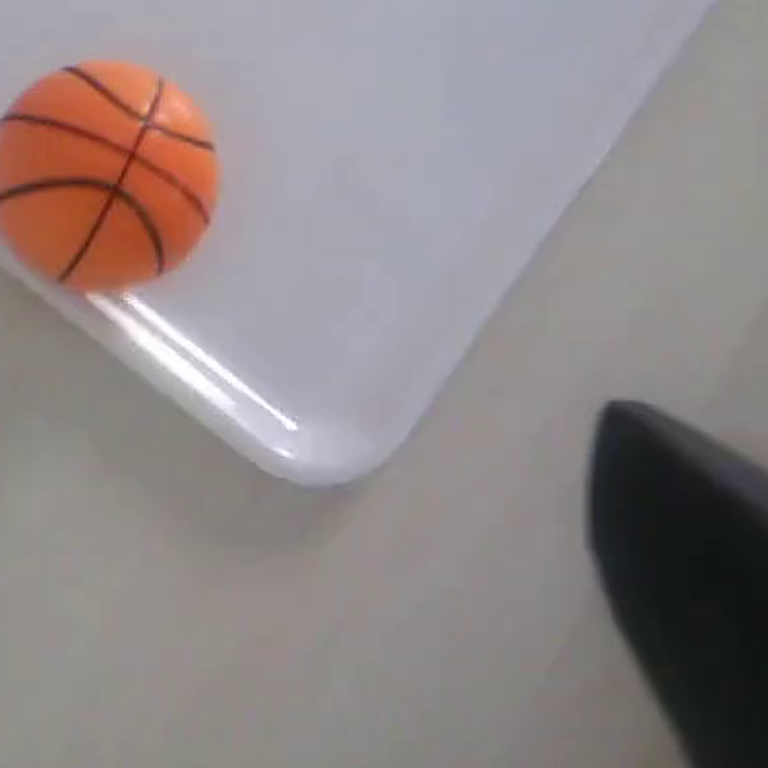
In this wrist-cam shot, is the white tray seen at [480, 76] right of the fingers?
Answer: Yes
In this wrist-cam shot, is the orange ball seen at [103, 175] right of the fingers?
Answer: No
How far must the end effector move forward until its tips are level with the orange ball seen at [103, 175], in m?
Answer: The orange ball seen at [103, 175] is 0.126 meters ahead.
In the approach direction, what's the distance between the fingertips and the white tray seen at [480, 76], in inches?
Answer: Roughly 8.2 inches.
